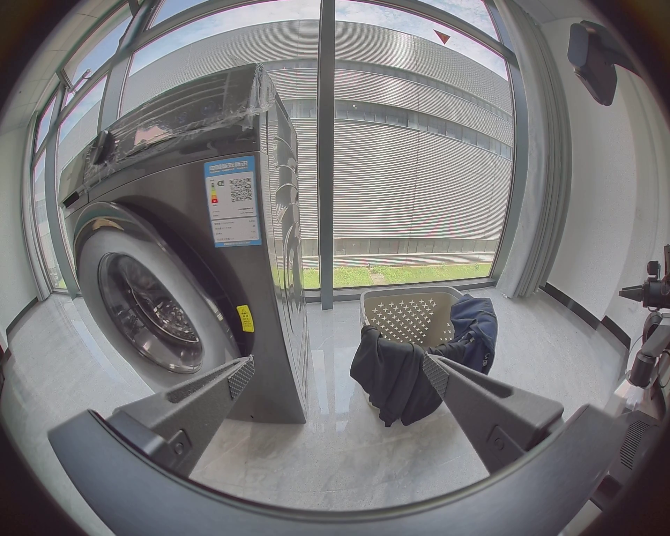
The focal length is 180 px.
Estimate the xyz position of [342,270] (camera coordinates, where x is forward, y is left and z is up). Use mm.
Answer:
(1165, -51, -16)

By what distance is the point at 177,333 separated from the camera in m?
0.371

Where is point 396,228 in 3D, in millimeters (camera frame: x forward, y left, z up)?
(1082, -387, 245)

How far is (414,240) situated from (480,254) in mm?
690

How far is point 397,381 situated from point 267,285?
36.0 centimetres

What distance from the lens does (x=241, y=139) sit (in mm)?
168

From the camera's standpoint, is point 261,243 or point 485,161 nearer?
point 261,243

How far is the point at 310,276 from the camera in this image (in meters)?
1.113

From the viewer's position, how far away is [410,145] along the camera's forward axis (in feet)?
2.869

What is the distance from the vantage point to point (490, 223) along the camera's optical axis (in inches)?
44.90

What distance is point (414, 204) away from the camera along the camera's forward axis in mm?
1026

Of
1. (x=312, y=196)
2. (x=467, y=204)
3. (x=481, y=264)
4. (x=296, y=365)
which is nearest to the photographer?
(x=296, y=365)

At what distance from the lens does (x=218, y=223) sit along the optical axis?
0.205 meters

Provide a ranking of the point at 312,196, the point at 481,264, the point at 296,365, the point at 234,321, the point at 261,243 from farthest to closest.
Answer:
the point at 481,264, the point at 312,196, the point at 296,365, the point at 234,321, the point at 261,243

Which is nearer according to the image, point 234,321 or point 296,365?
point 234,321

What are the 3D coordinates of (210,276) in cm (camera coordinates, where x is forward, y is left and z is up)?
(22.3, 17.3, -1.3)

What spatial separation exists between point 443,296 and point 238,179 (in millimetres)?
710

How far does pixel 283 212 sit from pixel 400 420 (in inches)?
27.98

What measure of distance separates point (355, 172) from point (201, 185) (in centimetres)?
89.1

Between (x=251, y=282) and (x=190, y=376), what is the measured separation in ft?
1.016

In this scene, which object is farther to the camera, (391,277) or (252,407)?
(391,277)

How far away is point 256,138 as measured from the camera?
173mm

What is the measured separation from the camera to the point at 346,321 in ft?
3.215
